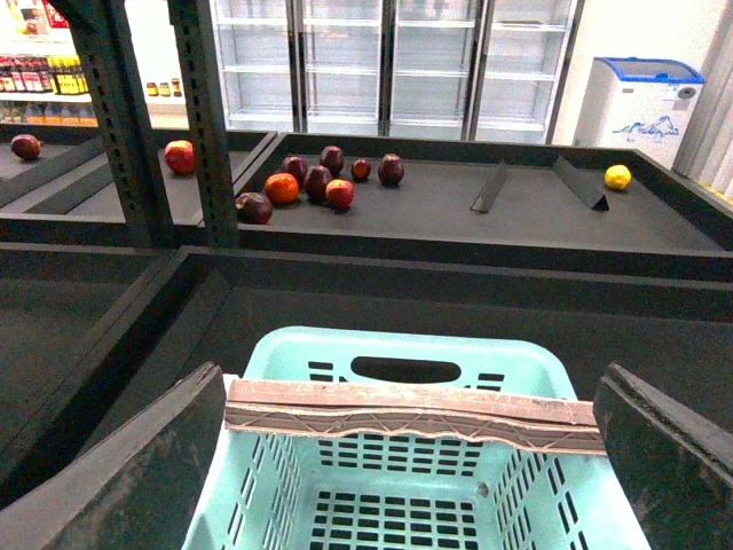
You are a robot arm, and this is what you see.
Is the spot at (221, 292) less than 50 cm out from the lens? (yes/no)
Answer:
no
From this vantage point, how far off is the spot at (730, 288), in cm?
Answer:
77.8 cm
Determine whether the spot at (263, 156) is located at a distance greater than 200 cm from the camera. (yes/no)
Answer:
no
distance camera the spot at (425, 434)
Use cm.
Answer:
22.0 cm
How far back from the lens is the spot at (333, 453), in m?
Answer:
0.505 m
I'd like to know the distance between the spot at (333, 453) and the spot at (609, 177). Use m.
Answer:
1.213 m
